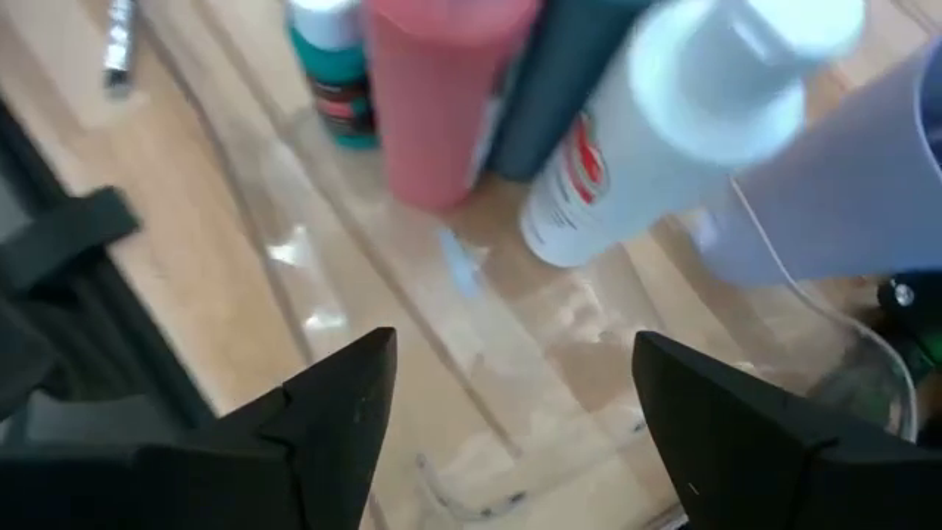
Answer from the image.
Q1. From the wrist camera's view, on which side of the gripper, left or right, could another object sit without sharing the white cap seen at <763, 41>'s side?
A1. left

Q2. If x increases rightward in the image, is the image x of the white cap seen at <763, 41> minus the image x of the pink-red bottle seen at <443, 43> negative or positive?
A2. positive

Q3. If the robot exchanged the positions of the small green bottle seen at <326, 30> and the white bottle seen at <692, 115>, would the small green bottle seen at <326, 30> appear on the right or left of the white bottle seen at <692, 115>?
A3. right

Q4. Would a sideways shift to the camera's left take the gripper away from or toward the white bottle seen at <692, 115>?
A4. away from

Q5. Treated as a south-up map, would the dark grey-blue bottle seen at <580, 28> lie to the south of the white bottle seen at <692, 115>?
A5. yes

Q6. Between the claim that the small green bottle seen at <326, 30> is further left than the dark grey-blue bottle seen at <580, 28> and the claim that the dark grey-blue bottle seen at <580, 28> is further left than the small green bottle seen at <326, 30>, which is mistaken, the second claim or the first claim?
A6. the second claim

